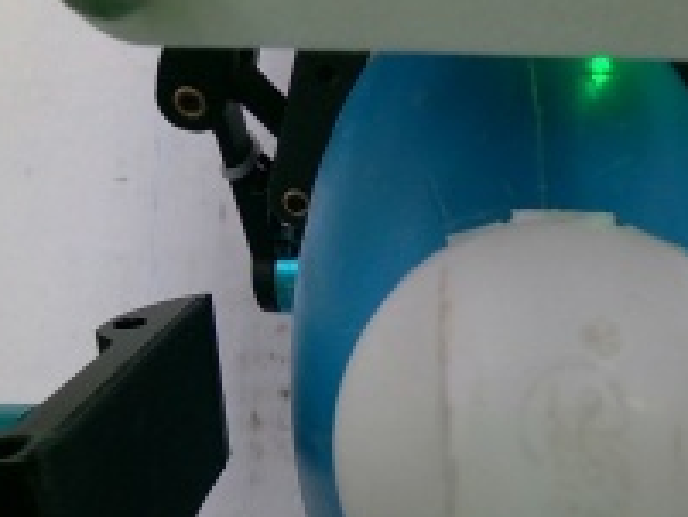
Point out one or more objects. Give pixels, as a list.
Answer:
- cap [566, 470]

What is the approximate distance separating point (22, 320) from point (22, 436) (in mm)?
239

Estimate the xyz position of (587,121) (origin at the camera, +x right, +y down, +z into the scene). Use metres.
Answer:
(0.031, -0.017, 0.091)

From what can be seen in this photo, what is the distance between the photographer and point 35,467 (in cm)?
7.0

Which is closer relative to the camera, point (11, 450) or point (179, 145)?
point (11, 450)

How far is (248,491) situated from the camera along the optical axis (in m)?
0.275

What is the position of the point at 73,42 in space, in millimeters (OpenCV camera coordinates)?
(-98, -80, 304)

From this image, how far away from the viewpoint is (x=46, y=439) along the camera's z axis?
72mm

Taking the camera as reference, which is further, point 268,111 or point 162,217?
point 162,217

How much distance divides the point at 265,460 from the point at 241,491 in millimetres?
14

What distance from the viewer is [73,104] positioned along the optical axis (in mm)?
301

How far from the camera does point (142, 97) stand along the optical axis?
29.7 cm

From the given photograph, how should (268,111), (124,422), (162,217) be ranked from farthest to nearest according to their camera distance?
(162,217) → (268,111) → (124,422)

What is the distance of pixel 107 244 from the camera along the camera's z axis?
0.294m

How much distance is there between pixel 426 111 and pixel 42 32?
9.85 inches

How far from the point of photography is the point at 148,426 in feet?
0.290

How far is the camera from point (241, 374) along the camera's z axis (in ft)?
0.920

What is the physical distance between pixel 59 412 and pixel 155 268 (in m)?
0.216
